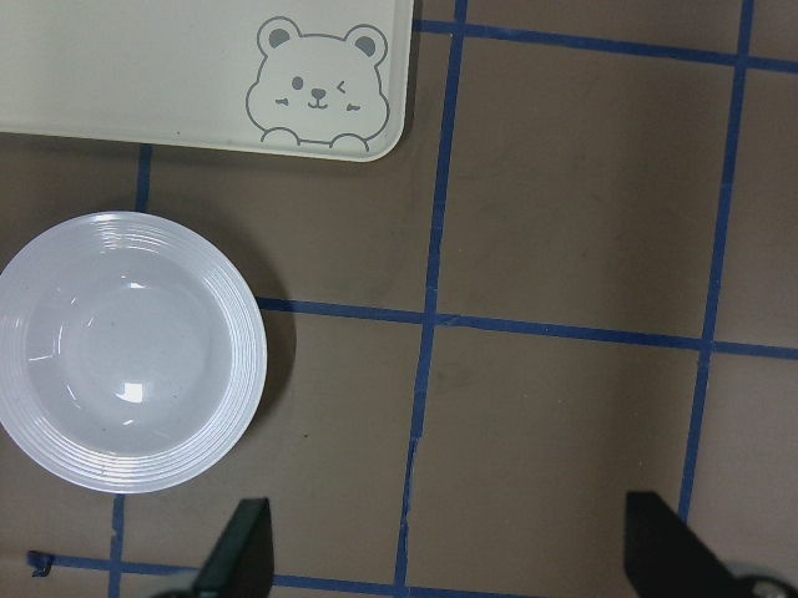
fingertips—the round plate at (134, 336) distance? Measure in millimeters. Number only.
400
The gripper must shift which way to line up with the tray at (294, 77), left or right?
left
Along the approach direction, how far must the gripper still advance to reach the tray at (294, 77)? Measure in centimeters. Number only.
33.7
